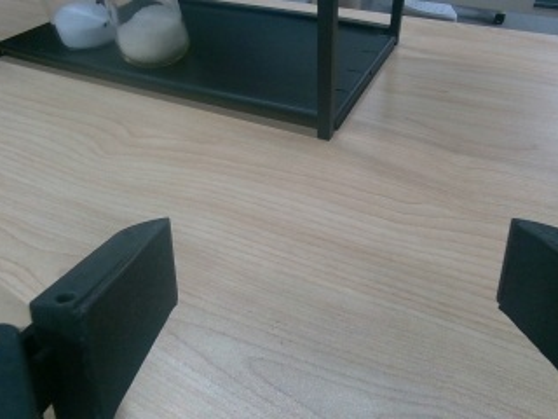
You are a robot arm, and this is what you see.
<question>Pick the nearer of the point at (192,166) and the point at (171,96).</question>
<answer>The point at (192,166)</answer>
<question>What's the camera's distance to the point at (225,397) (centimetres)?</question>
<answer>18.6 cm</answer>
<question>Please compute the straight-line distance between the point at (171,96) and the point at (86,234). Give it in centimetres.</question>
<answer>19.1 cm</answer>
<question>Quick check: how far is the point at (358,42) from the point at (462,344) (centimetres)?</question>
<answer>38.1 cm</answer>
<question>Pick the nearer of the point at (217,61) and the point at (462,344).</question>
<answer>The point at (462,344)</answer>
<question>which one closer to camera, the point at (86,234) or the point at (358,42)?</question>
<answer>The point at (86,234)</answer>
